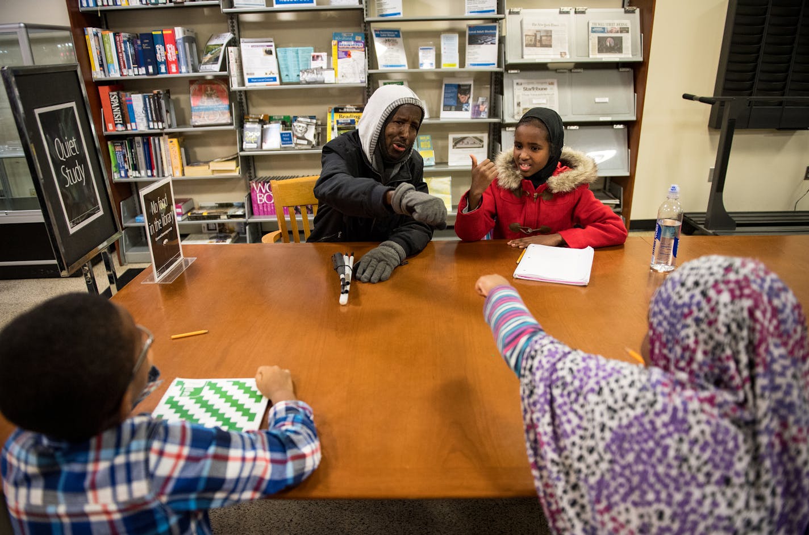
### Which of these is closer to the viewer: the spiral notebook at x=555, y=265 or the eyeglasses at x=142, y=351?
The eyeglasses

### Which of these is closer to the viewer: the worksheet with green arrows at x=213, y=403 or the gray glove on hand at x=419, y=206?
The worksheet with green arrows

